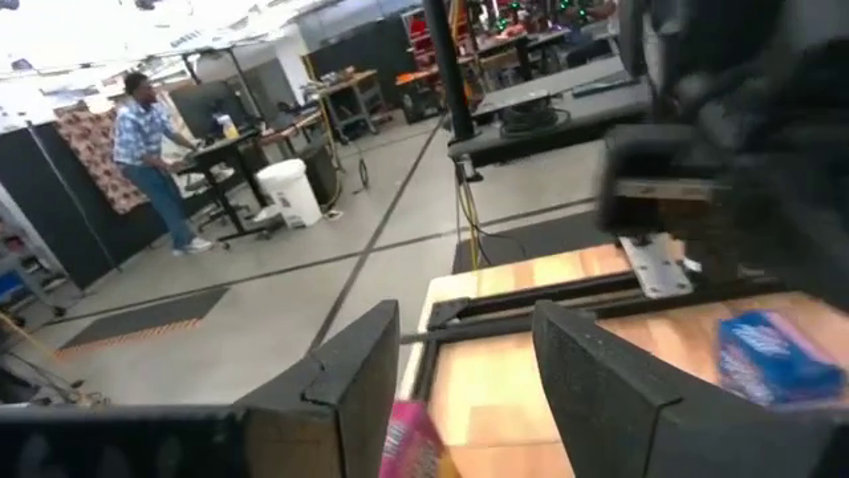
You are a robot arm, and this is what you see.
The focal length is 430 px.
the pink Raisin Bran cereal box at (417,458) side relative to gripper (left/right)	left
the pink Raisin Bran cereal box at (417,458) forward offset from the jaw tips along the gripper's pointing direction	12cm
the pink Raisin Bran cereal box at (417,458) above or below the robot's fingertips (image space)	below
